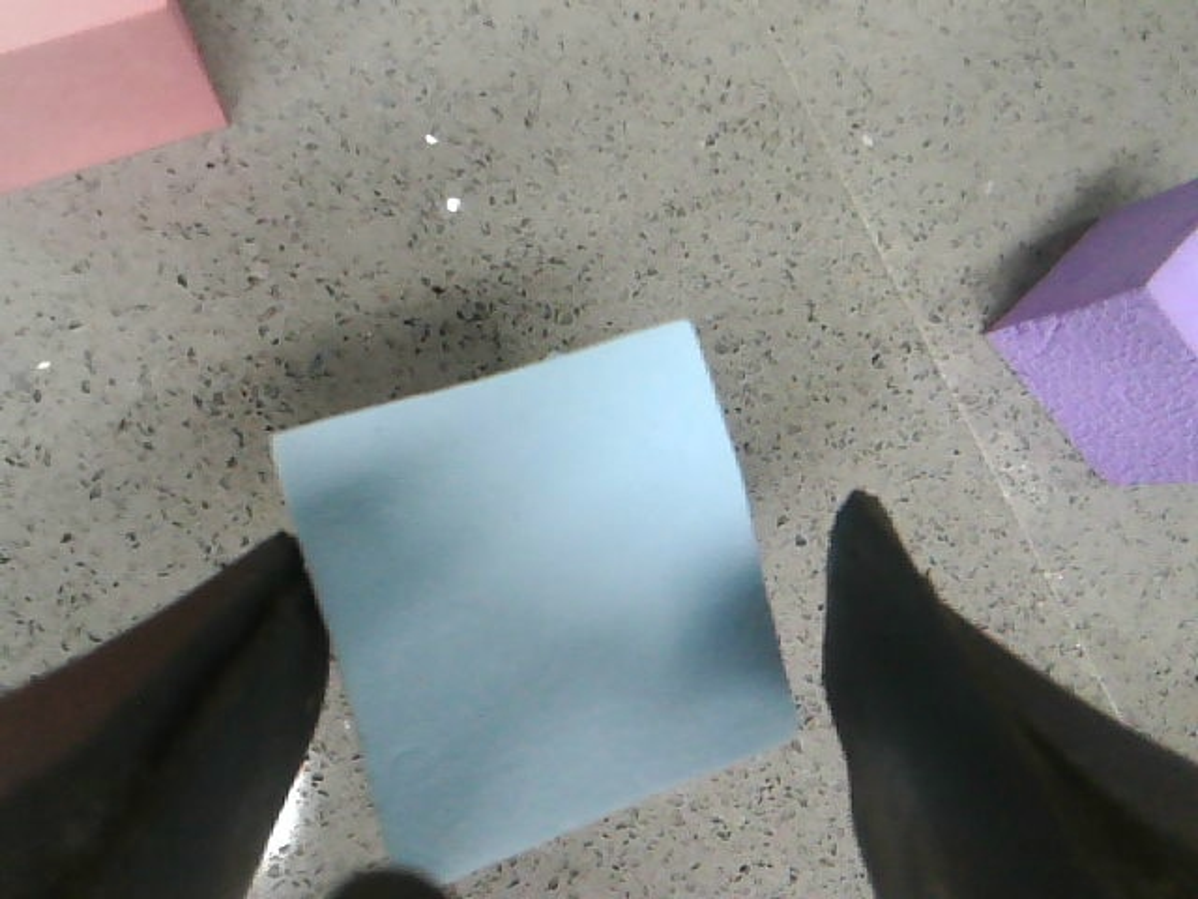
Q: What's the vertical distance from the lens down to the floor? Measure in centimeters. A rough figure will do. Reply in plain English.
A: The camera is at 24 centimetres.
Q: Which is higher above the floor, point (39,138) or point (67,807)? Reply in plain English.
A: It's point (67,807).
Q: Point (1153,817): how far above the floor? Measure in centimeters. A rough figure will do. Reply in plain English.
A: Its height is 18 centimetres.
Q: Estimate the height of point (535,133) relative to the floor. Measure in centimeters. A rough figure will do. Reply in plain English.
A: It's 0 centimetres up.
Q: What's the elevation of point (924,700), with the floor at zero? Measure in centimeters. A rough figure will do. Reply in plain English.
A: It's 15 centimetres up.
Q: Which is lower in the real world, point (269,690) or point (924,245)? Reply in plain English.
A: It's point (924,245).
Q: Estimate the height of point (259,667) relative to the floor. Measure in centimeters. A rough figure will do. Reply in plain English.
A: It's 14 centimetres up.
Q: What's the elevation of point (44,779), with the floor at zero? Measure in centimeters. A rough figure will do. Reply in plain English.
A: Its height is 17 centimetres.
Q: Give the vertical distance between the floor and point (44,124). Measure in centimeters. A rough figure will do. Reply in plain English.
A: It's 3 centimetres up.
